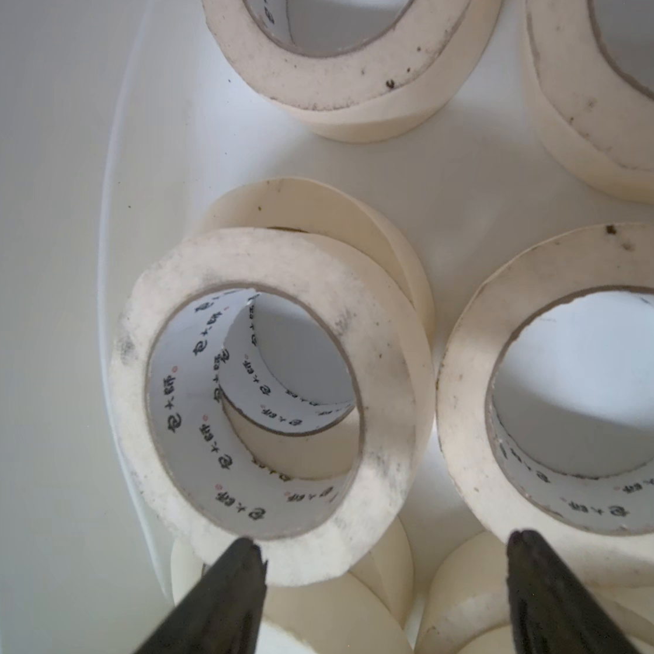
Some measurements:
> State the lateral offset of the storage box at (39,359) with respect to the gripper tips. Answer in millimetres.
left by 130
> Along the approach direction, how far is the storage box at (39,359) past the fingertips? Answer in millimetres. Just the number.
68
> In the wrist cam view, is the storage box at (39,359) up or down from where the gripper points, and by how much? Answer in millimetres.
up by 14
